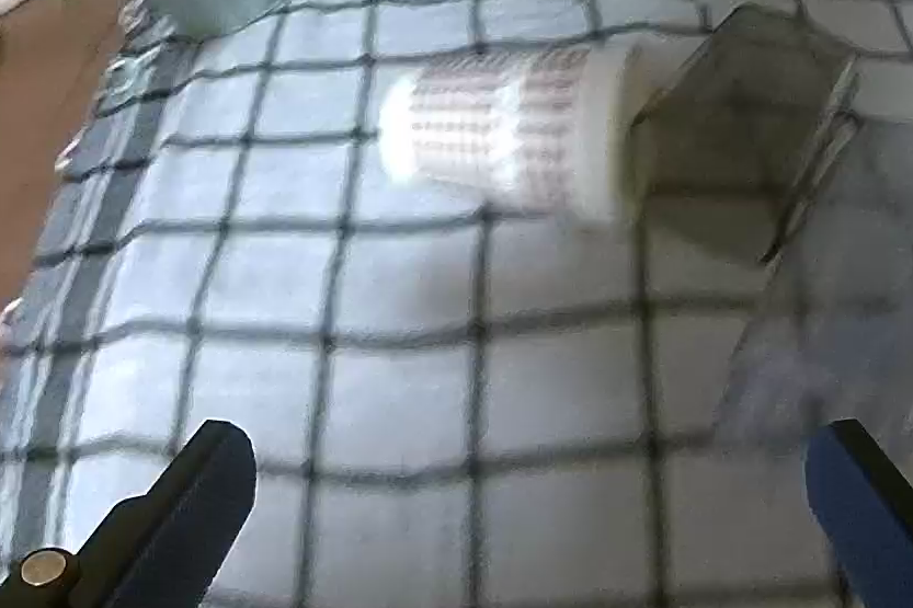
Input: Set the gripper width for the patterned paper cup: how wide is it in inches? Answer in JSON.
Output: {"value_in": 2.2}
